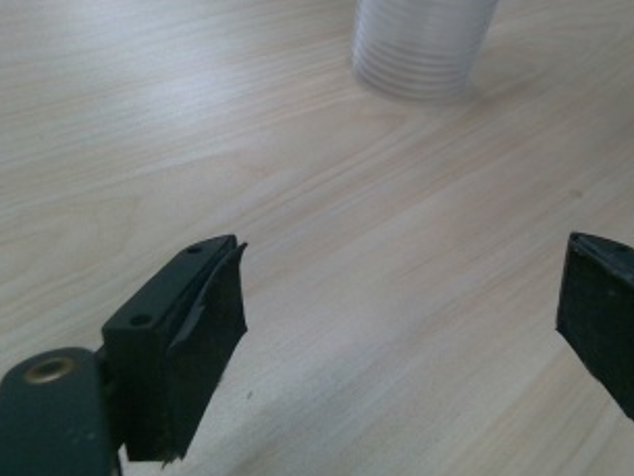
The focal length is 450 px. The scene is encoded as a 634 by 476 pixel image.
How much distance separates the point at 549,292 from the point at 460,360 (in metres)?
0.051

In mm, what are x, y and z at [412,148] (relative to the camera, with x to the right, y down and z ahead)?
(47, -44, 218)

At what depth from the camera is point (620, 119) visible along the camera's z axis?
24.9cm

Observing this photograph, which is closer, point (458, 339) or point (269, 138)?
point (458, 339)

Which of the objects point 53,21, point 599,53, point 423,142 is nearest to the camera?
point 423,142

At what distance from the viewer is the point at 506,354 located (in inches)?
6.07

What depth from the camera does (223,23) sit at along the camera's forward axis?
0.897ft

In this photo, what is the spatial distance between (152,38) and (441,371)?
231mm

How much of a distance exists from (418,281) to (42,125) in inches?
6.91

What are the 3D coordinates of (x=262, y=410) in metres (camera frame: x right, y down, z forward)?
(-0.016, 0.052, 0.139)

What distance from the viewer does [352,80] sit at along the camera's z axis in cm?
24.9

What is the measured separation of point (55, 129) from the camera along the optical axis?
206mm

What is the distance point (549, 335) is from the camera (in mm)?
160

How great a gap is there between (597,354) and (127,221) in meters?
0.161

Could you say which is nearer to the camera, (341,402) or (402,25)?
(341,402)

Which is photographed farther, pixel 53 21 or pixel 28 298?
pixel 53 21

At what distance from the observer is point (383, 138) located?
0.221 metres

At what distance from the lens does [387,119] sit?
22.9cm

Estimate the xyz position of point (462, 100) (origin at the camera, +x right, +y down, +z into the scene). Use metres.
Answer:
(0.082, -0.077, 0.246)

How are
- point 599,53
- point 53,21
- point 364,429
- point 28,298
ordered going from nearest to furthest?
point 364,429
point 28,298
point 53,21
point 599,53

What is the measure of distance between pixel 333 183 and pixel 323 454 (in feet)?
0.360

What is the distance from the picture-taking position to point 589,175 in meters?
0.216

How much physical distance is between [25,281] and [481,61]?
0.864ft
